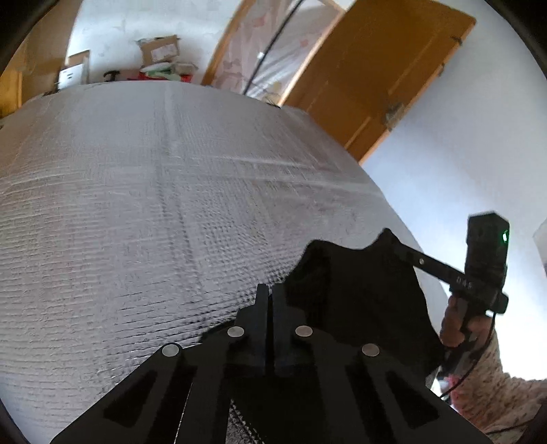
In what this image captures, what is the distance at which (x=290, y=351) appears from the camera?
71 millimetres

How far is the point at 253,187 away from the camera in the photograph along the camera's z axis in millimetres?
241

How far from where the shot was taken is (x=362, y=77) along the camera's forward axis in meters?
0.96

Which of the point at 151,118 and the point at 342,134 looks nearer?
the point at 151,118

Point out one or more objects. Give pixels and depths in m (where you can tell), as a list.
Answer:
- orange door (376, 68): 0.867 m
- silver quilted mat (137, 205): 0.156 m
- black garment (359, 294)

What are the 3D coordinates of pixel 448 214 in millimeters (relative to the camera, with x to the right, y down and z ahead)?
(1020, -123, 910)

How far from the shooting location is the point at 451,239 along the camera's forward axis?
912 millimetres

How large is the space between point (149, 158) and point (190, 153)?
2.03 inches

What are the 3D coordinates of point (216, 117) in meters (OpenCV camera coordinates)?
(-0.096, -0.202, 0.313)

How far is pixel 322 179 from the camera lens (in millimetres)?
337

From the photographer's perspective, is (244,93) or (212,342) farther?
(244,93)

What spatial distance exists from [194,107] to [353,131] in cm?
109.6

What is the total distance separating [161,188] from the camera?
178 millimetres

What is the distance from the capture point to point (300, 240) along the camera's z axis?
0.732ft

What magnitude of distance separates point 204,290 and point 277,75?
1.89 metres

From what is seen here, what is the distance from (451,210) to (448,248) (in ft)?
0.74

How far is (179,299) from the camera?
13.3 cm

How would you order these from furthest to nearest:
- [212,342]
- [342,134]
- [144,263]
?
[342,134], [144,263], [212,342]
